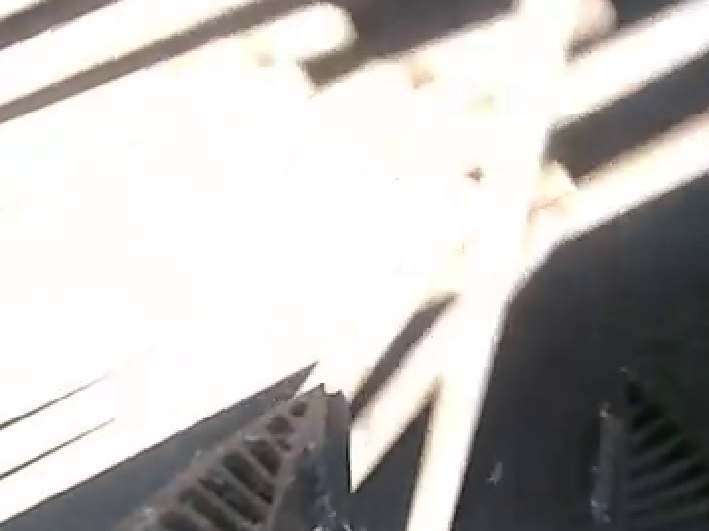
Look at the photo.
* **lens-to-wooden chopsticks seen at (x=172, y=206) distance (centimeters):** 12.6
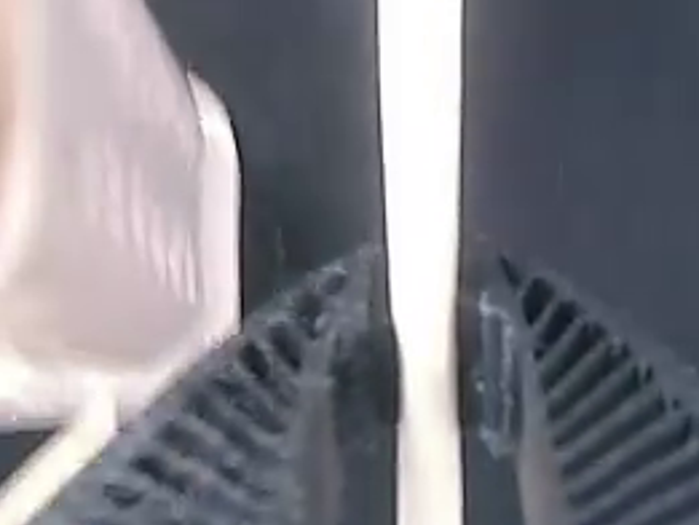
* **lens-to-spot at (x=79, y=279) distance (centimeters):** 18.7
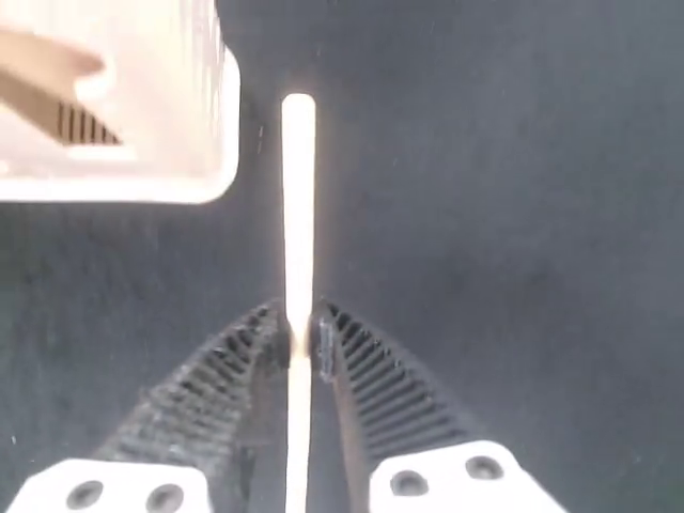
* **lens-to-spot at (x=610, y=243) distance (centimeters):** 22.5
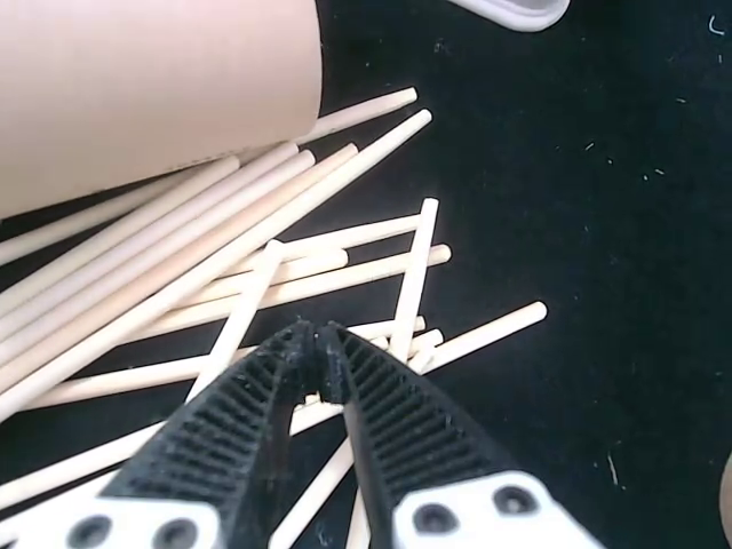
* **lens-to-spot at (x=375, y=255) distance (centimeters):** 15.8
